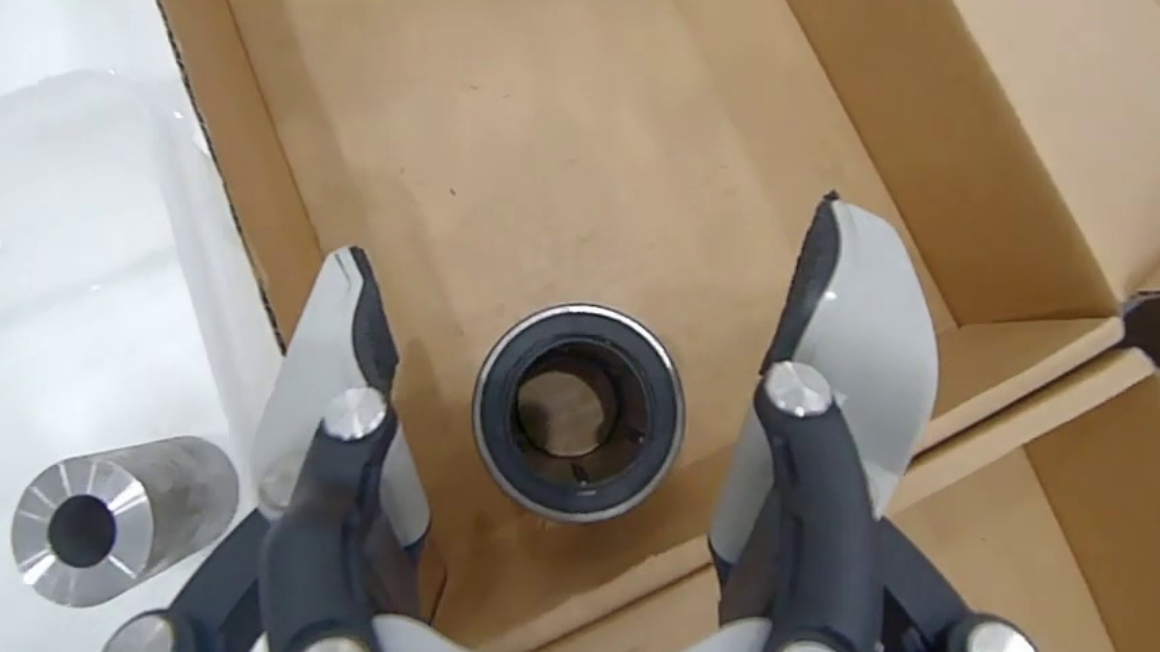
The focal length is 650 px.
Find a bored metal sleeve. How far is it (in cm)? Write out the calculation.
Position in the image: (96, 525)
Edge pixels: (93, 454), (152, 573)
Apparent size = √((152 - 93)² + (573 - 454)²) = 133 px
Physical size ≈ 3.5 cm
Depth = focal length · physical size / apparent size = 650 · 3.5 / 133 = 17.1 cm
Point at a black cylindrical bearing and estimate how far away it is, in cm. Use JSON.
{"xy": [577, 396], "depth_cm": 21.5}
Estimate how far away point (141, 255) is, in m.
0.22
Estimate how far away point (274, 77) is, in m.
0.23
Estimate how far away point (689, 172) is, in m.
0.24
